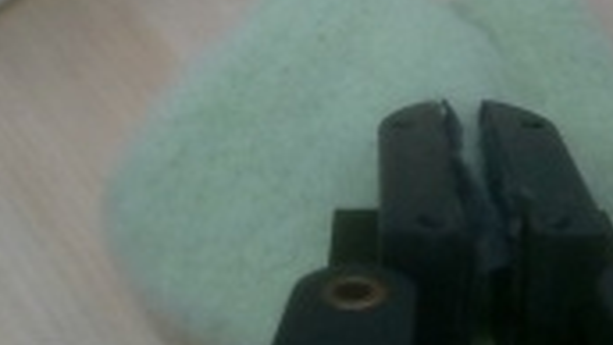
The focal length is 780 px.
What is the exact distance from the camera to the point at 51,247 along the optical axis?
0.155 metres

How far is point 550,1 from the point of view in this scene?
0.449 feet

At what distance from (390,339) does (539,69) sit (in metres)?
0.078

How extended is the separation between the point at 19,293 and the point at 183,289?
4.6cm

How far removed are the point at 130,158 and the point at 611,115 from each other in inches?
3.37

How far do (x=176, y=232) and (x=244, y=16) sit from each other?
2.14 inches

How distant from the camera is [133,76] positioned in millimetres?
164

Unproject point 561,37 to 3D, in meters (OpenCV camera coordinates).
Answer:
(0.044, -0.024, 0.130)

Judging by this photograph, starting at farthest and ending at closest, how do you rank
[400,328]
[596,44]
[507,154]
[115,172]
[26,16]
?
[26,16] > [115,172] > [596,44] > [507,154] > [400,328]

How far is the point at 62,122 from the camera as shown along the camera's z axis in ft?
0.540

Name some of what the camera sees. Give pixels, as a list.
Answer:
- green cloth (315, 115)

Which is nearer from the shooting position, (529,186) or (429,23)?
(529,186)

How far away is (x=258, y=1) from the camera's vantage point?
0.529ft

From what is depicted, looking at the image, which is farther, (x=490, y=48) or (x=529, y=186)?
(x=490, y=48)

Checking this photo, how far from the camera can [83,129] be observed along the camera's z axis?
6.40 inches

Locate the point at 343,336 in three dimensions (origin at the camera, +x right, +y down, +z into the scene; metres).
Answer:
(0.003, 0.013, 0.065)

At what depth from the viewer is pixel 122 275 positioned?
14.6 cm

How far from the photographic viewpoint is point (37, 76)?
0.170m
